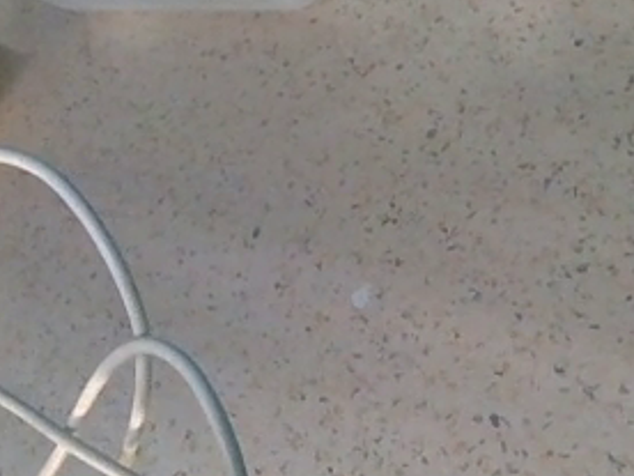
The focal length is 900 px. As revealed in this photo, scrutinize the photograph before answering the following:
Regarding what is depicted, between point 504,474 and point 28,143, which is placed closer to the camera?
point 504,474

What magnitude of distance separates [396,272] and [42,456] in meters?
0.187

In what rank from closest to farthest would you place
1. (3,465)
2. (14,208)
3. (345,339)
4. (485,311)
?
1. (485,311)
2. (345,339)
3. (3,465)
4. (14,208)

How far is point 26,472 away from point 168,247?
123mm

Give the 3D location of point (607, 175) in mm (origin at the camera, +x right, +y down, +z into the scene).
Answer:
(98, -21, 315)

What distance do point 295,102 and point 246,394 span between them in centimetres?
13.3

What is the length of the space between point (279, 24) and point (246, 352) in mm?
163

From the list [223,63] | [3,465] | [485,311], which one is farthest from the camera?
[223,63]

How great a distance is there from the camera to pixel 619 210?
1.008 ft

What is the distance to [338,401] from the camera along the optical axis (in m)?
0.333

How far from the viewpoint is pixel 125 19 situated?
49.8 centimetres

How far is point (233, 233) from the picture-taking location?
1.293ft

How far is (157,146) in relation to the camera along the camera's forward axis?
0.442m

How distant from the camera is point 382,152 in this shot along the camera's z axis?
36.9 cm

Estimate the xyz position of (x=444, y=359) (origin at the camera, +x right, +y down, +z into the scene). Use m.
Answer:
(0.044, 0.043, 0.318)

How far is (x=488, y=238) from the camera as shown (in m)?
0.329

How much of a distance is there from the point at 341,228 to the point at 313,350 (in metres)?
0.051

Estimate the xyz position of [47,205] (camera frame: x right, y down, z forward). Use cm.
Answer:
(-14.4, -1.7, 47.0)

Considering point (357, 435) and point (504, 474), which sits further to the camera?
point (357, 435)

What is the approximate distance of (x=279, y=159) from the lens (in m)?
0.396

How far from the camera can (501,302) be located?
1.037ft

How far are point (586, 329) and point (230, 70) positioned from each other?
219mm

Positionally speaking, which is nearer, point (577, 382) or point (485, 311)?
point (577, 382)
